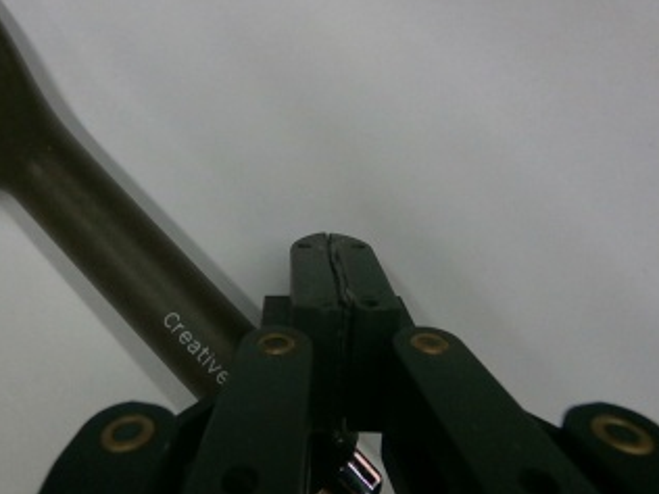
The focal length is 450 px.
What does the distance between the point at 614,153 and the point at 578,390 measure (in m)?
0.070

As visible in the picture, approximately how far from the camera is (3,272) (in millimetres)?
100

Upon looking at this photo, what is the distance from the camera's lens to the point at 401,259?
0.120 m

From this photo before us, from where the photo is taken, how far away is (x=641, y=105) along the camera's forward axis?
14.6 centimetres

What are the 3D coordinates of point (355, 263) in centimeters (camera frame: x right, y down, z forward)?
(0.5, 0.3, 8.6)

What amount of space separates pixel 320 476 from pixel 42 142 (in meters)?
0.090

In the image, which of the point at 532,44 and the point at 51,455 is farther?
the point at 532,44

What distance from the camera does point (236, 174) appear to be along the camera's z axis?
116 millimetres

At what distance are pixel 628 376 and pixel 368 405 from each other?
87 mm

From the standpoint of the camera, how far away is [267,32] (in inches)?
5.00

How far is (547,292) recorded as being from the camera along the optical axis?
12.6cm

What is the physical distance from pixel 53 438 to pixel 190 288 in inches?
1.96

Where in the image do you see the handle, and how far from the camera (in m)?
(107, 247), 0.099 m

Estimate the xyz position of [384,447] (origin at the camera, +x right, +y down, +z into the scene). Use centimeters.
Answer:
(0.9, 3.3, 7.6)

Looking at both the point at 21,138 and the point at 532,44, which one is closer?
the point at 21,138

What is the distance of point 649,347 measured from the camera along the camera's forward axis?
0.129 m

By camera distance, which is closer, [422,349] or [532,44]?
[422,349]

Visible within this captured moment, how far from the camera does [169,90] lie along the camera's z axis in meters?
0.118
